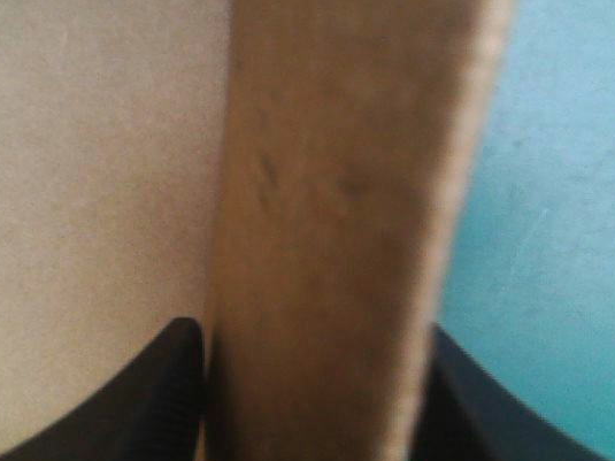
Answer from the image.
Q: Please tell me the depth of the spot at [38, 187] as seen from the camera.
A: 15.4 cm
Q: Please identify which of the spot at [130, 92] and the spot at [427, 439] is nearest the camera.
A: The spot at [427, 439]
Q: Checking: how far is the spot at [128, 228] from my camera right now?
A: 15.6 cm
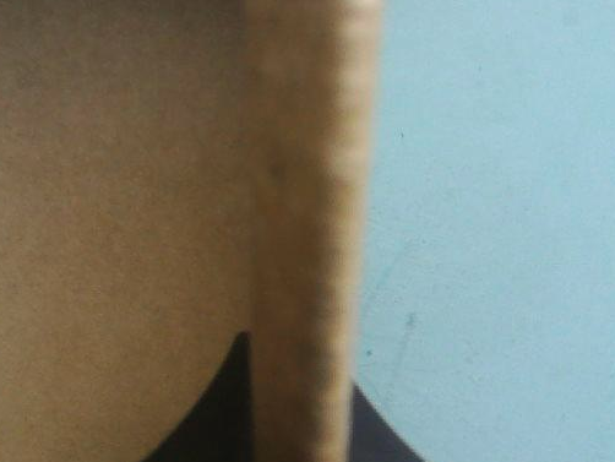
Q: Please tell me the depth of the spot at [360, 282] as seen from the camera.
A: 44.2 cm
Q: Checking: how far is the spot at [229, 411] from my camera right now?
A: 8.8 cm
